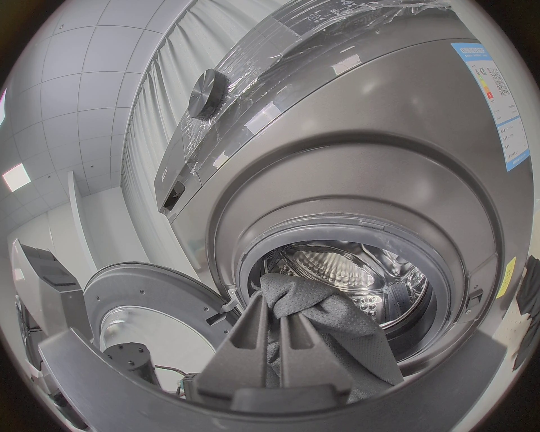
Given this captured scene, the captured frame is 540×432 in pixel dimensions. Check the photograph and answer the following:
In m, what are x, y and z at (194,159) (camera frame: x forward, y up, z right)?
(0.177, 0.076, -0.103)

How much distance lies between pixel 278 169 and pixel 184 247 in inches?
11.92

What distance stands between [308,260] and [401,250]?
1.486 ft

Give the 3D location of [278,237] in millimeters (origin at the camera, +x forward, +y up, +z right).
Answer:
(162, -25, 9)

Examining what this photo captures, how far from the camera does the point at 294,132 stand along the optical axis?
0.361 ft

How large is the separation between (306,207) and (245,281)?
166 millimetres

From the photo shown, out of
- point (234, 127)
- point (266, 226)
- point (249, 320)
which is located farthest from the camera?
point (266, 226)

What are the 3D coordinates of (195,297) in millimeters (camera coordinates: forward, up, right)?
(238, -157, -144)

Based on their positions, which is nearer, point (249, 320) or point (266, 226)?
point (249, 320)

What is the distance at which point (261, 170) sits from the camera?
0.483 feet

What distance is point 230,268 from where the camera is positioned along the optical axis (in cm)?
25.3

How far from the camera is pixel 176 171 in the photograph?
206 mm

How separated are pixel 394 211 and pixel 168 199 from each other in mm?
350

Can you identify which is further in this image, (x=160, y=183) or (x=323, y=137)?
(x=160, y=183)

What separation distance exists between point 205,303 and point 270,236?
8.11 inches

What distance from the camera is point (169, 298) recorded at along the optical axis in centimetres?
22.2

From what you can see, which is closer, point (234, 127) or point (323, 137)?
point (323, 137)

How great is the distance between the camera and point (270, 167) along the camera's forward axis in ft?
0.463

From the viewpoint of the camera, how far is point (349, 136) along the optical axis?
3.70 inches

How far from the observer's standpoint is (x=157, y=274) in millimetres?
226

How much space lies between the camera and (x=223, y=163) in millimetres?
159

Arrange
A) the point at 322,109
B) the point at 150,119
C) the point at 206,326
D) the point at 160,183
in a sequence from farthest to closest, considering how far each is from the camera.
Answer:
the point at 150,119 → the point at 160,183 → the point at 206,326 → the point at 322,109

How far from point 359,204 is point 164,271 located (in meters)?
0.335
